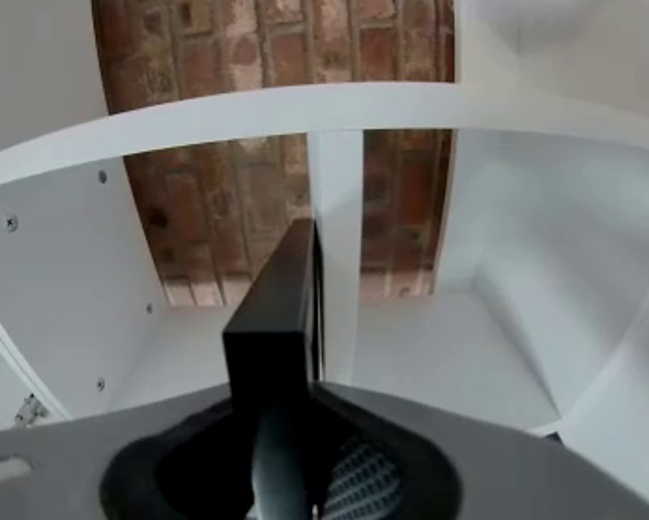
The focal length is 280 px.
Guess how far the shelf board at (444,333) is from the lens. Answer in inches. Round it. 14 in
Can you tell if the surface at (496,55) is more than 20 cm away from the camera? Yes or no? yes
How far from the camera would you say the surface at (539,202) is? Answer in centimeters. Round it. 28 cm
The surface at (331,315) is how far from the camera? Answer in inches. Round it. 5 in
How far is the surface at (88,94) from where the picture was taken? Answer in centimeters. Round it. 23 cm
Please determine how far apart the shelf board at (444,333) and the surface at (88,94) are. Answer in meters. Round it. 0.54 m
